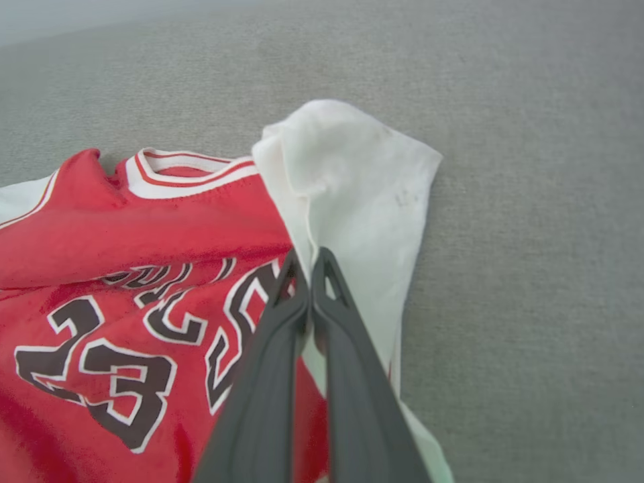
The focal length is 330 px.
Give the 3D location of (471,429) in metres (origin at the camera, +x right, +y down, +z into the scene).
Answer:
(0.074, 0.093, 0.162)

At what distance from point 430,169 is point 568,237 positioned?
8.5 cm

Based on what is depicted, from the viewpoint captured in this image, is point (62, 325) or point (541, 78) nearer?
point (62, 325)

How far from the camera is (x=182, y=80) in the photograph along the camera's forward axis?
0.879ft

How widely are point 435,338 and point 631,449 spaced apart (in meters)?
0.101

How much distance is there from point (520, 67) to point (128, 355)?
0.998 ft

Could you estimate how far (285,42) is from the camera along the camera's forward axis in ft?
0.894

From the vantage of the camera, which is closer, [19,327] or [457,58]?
[19,327]

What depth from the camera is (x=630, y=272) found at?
0.178 m

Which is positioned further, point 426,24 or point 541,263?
point 426,24

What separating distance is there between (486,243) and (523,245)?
0.066 ft

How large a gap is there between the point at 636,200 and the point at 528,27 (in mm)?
154

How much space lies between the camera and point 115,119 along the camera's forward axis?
26.0 cm

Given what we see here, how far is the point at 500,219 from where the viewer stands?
19.4 cm

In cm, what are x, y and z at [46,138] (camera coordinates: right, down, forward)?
(-23.8, -8.9, 26.3)

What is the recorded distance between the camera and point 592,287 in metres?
0.177

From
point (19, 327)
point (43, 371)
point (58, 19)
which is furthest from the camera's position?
point (58, 19)

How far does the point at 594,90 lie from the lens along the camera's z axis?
0.221 metres

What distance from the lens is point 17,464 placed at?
0.524ft

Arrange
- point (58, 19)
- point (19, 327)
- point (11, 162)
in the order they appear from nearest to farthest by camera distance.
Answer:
1. point (19, 327)
2. point (11, 162)
3. point (58, 19)

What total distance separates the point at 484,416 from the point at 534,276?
0.078 metres

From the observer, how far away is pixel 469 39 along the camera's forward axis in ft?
0.819

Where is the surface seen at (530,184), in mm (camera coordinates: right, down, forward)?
(125, -34, 200)
